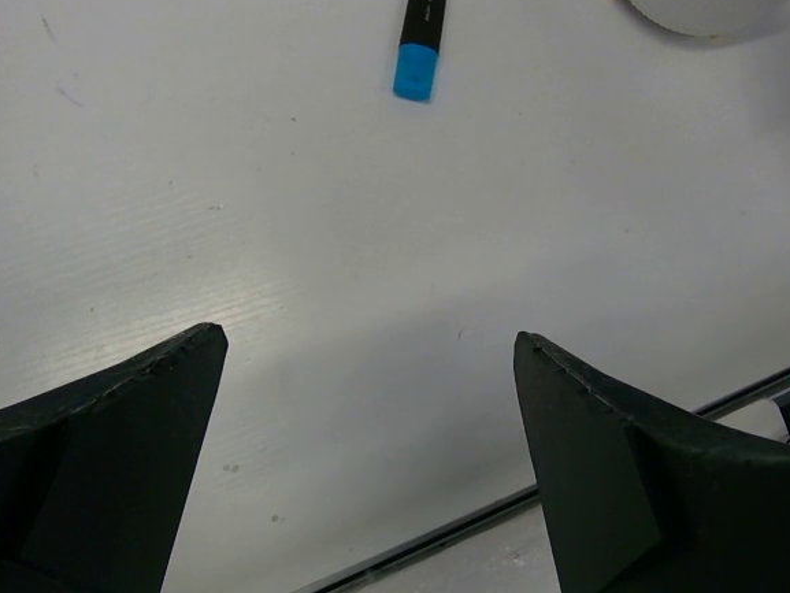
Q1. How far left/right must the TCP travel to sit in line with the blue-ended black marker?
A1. I need to move sideways to line up with the blue-ended black marker, and the move is 2.9cm to the right.

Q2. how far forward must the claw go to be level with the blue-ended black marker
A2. Along the tool axis, the blue-ended black marker sits beyond the tool tip by 28.7cm.

